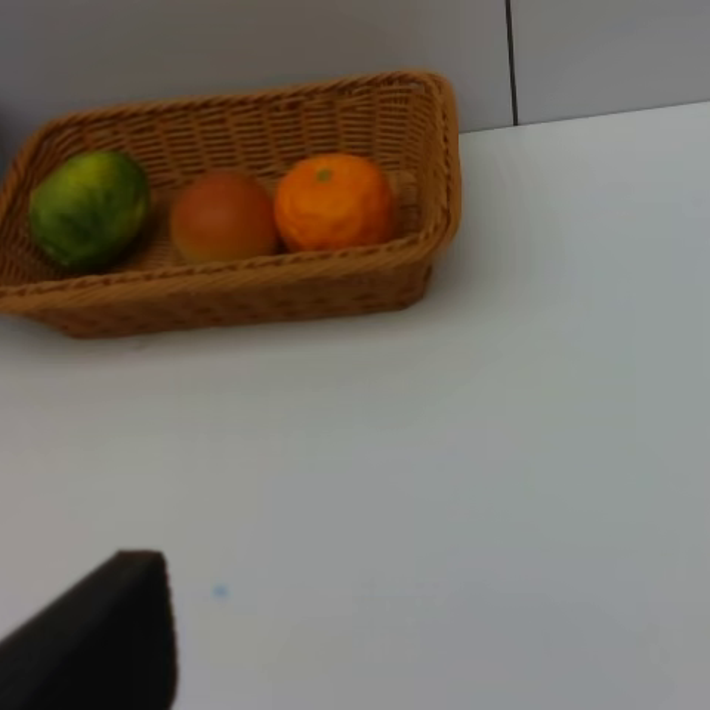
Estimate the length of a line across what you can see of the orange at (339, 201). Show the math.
Real span: about 7.4 cm
Edges: (275, 201), (394, 201)
Span in pixels = 394 - 275 = 119 px
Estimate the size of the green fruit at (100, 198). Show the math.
Real span: about 8.4 cm
Edges: (46, 253), (136, 163)
Span in pixels = sqrt((136 - 46)^2 + (253 - 163)^2) = 127 px
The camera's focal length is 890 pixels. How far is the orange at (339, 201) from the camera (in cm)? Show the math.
Distance = focal length * real span / span in pixels = 890 * 7.4 / 119 = 55.3 cm
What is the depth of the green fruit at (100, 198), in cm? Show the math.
Distance = focal length * real span / span in pixels = 890 * 8.4 / 127 = 58.9 cm
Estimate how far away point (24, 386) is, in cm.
55.3
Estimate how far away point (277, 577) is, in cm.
44.0
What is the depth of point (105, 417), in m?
0.528
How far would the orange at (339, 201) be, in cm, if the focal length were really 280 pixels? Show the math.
Distance = focal length * real span / span in pixels = 280 * 7.4 / 119 = 17.4 cm
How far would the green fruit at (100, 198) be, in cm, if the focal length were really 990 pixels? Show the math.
Distance = focal length * real span / span in pixels = 990 * 8.4 / 127 = 65.5 cm
